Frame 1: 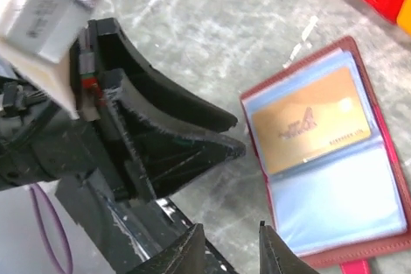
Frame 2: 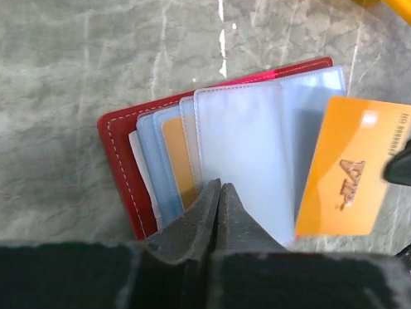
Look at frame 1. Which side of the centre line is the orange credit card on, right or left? Right.
